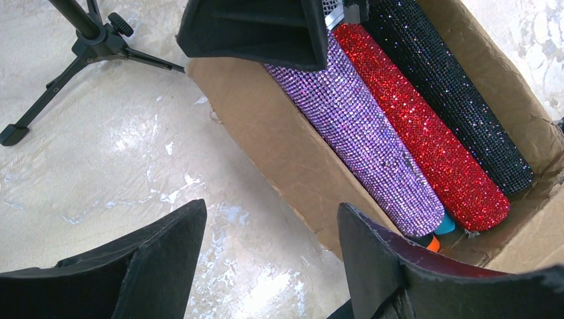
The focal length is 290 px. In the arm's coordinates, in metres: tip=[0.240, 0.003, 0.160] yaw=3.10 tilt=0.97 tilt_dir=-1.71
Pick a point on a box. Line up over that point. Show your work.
Box: pixel (286, 146)
Where the gripper would land: (255, 202)
Gap right in the picture ≈ 0.013 m
Gap up in the picture ≈ 0.040 m
Picture right, in the arm's axes = (cos(yaw), sin(yaw)) = (cos(3.10), sin(3.10)) = (-0.999, 0.042)
Picture up, in the arm's axes = (-sin(yaw), cos(yaw)) = (-0.042, -0.999)
Move = gap right × picture right + gap up × picture up = 0.013 × (-0.999, 0.042) + 0.040 × (-0.042, -0.999) = (-0.015, -0.039) m
New position = tip + move = (0.240, 0.003) + (-0.015, -0.039) = (0.225, -0.036) m
Length of the move = √((-0.015)² + (-0.039)²) = 0.042 m
Already lined up (within 0.02 m)? 0.042 ≥ 0.02, so no
